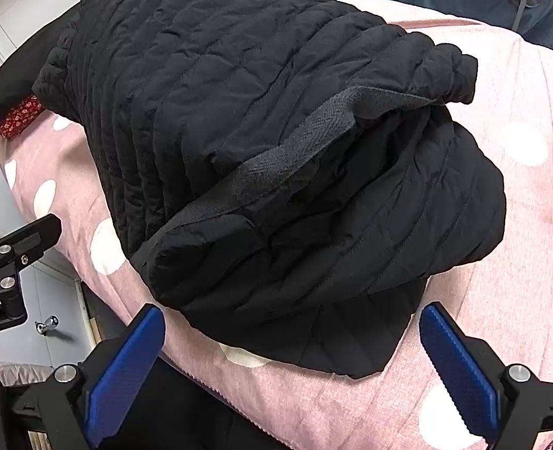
**I want to know how far the jacket @ (270, 166) is from the camera. Roughly is fine. Reply in plain English.**
Approximately 5 in.

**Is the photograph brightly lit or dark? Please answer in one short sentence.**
The photograph is brightly lit.

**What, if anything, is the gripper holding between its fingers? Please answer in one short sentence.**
The gripper does not appear to be holding anything.

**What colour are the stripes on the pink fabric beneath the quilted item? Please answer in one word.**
Dots

**Does the spot at pixel (48, 27) appear deeper in the image than the spot at pixel (277, 420)? Yes or no?**
yes

